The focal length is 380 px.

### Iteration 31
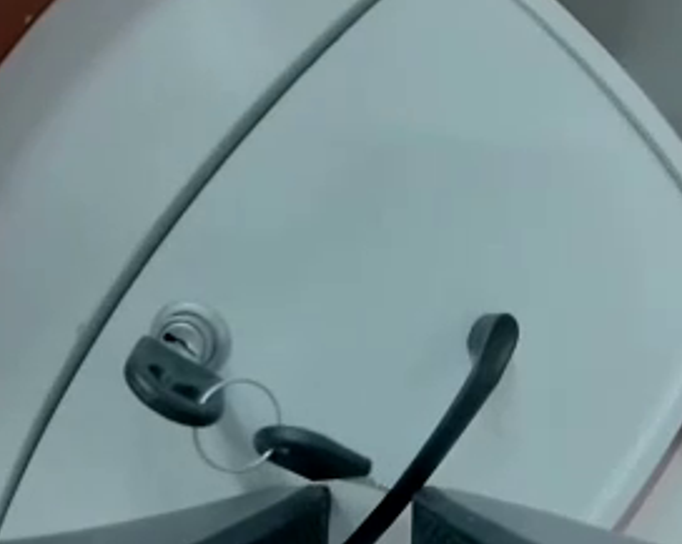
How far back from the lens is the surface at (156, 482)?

96 mm

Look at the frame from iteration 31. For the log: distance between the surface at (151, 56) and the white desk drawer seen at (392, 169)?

76 mm


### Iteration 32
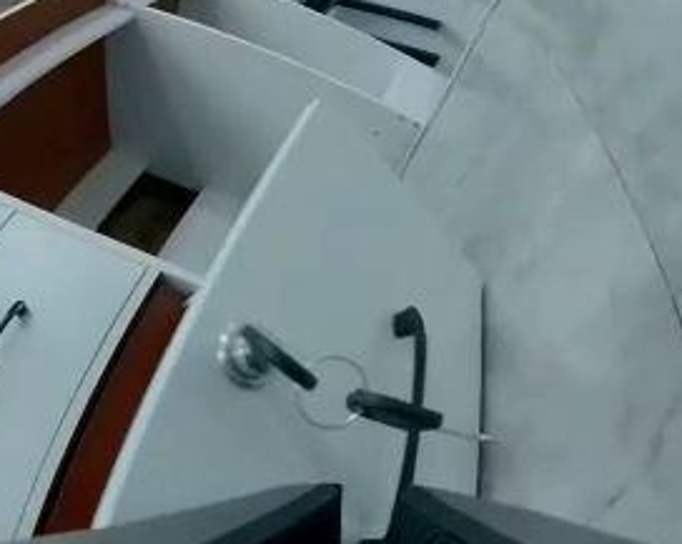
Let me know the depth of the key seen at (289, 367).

90 mm

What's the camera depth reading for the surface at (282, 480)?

106 mm

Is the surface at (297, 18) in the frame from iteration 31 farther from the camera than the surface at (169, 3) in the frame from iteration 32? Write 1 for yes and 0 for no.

0

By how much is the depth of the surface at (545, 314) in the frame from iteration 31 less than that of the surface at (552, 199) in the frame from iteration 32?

126 mm


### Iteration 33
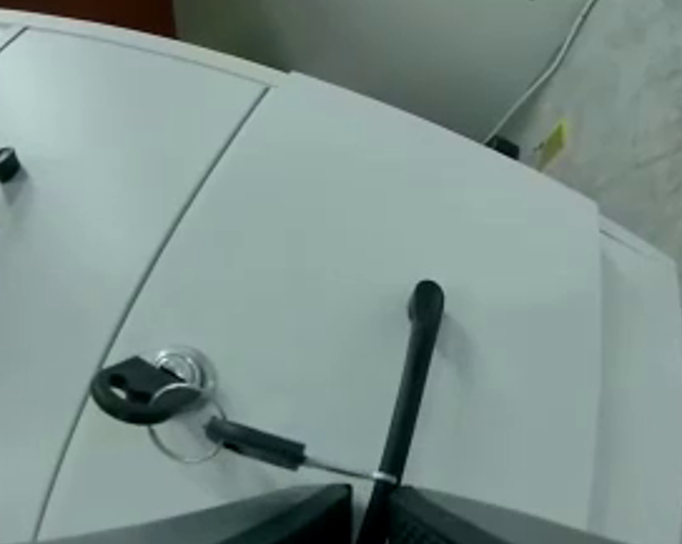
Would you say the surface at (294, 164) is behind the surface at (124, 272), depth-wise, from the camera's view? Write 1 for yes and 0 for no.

1

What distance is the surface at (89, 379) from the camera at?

118 mm

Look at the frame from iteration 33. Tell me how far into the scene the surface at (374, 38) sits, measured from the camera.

636 mm

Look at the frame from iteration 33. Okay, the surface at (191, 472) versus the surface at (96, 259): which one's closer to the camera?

the surface at (191, 472)

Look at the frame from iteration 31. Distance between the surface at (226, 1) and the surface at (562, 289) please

135 mm

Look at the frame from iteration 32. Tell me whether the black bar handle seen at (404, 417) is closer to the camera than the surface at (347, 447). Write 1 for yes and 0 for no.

1

